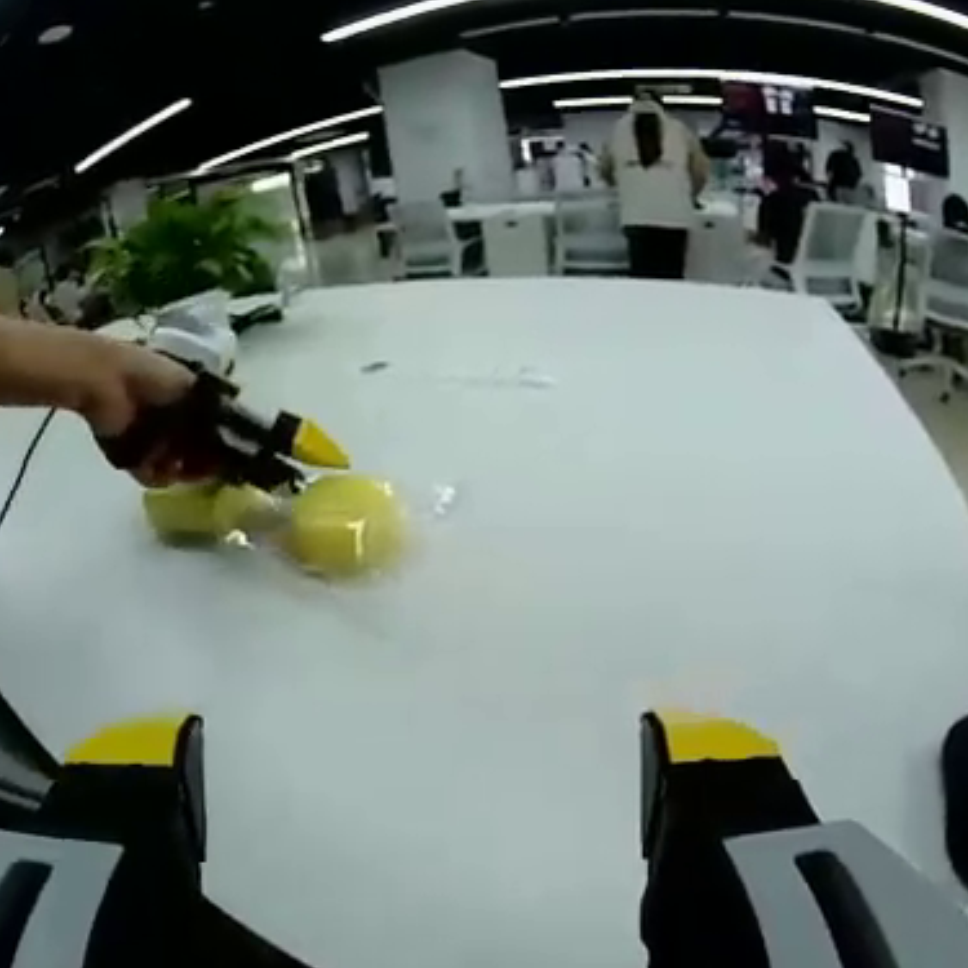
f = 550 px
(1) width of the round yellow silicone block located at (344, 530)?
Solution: Just about 8.1 centimetres.
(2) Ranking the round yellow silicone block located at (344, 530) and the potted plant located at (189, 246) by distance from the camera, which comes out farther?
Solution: It's the potted plant.
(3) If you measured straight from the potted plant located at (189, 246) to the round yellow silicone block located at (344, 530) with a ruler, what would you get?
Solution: approx 74.5 centimetres
